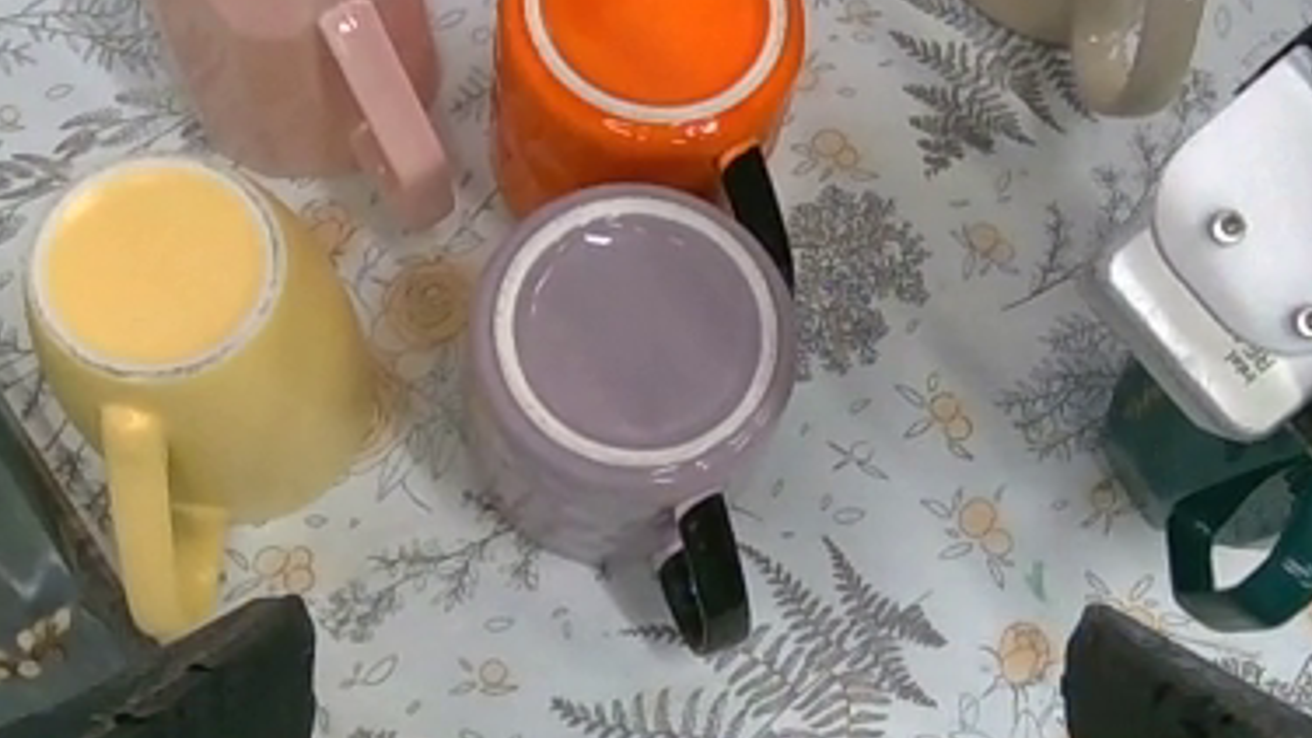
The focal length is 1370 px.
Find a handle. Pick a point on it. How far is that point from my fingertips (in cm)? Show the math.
Where the fingertips would meet: at (680, 637), depth ≈ 14.9 cm
Handle: at (407, 159), depth ≈ 37.0 cm
Forward = object depth − fingertip depth = 37.0 − 14.9 = 22.1 cm
Right of the fingertips ≈ -7.7 cm
Down from the fingertips ≈ -10.1 cm
Straight-line distance = √(forward² + right² + down²) = √(22.1² + (-7.7)² + (-10.1)²) = 25.5 cm
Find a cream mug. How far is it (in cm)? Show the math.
Position in the image: (197, 344)
Edge pixels: (77, 426), (356, 322)
Size in the image = √((356 − 77)² + (426 − 322)²) = 298 px
Real size ≈ 7.1 cm
Depth = focal length × real size ÷ size in the image = 1370 × 7.1 ÷ 298 = 32.6 cm
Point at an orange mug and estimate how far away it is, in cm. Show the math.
Position in the image: (649, 1)
Edge pixels: (498, 48), (802, 48)
Size in the image = 802 − 498 = 304 px
Real size ≈ 8.0 cm
Depth = focal length × real size ÷ size in the image = 1370 × 8.0 ÷ 304 = 36.1 cm
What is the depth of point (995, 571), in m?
0.42
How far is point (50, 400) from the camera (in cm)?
39.7
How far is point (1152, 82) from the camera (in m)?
0.41
